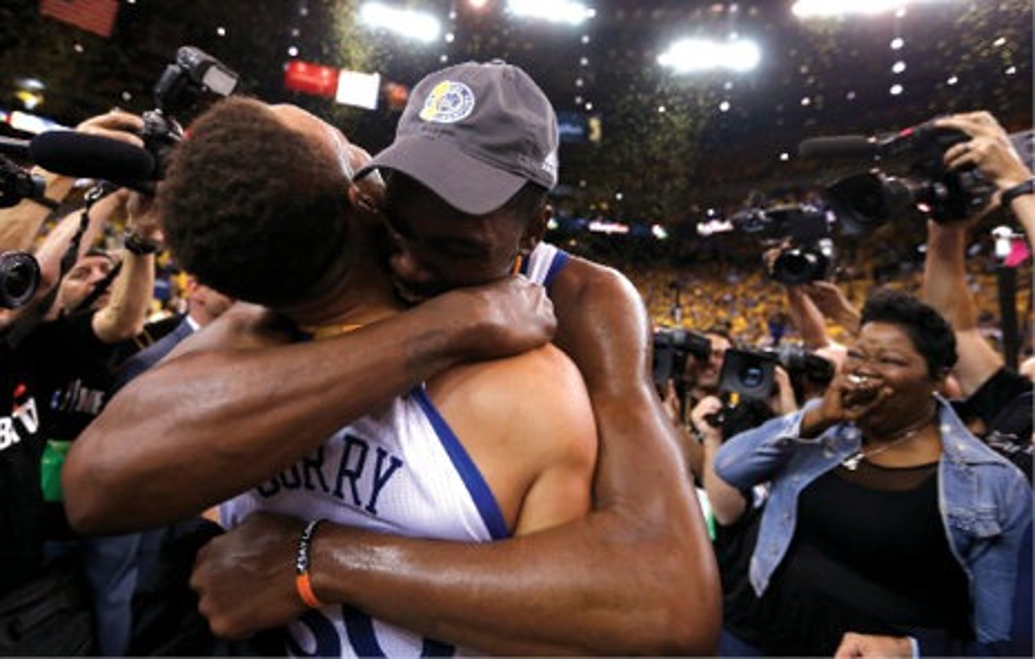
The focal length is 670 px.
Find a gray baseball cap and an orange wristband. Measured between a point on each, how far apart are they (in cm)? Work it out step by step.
Gray baseball cap: at (475, 136), depth ≈ 62.7 cm
Orange wristband: at (306, 566), depth ≈ 60.1 cm
Offset across the image ≈ 42.3 cm
Depth offset = 62.7 - 60.1 = 2.6 cm
Total distance = sqrt(offset across the image^2 + depth offset^2) = sqrt(42.3^2 + 2.6^2) = 42.4 cm
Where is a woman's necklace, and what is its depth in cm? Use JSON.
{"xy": [862, 455], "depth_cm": 122.6}
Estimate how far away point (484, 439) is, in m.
0.587
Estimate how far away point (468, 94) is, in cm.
64.4
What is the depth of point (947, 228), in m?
1.390
